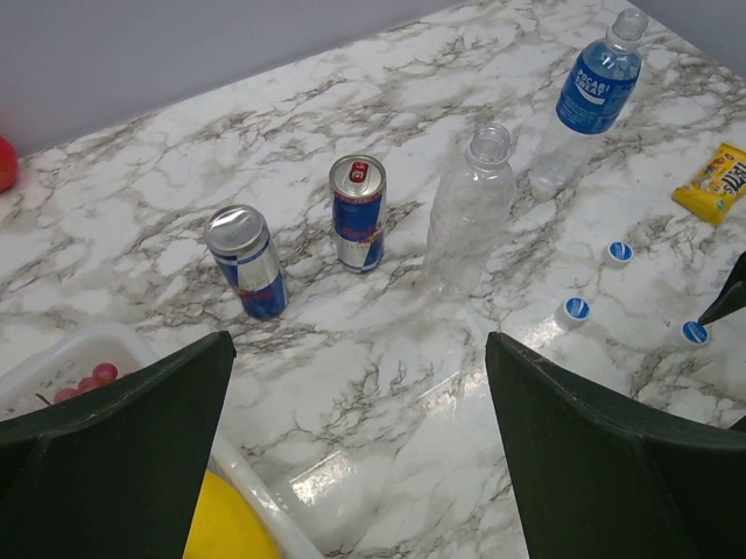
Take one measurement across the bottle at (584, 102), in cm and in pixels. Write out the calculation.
True size ≈ 6.1 cm
Endpoints: (562, 92), (615, 118)
Size in pixels = √((615 - 562)² + (118 - 92)²) = 59 px
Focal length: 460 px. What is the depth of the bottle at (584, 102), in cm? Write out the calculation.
Distance from the camera = focal length × true size / size in pixels = 460 × 6.1 / 59 = 47.6 cm
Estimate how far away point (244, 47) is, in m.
0.642
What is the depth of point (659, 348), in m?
0.473
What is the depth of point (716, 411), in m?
0.442
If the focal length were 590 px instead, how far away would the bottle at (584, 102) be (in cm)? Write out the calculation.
Distance from the camera = focal length × true size / size in pixels = 590 × 6.1 / 59 = 61.0 cm
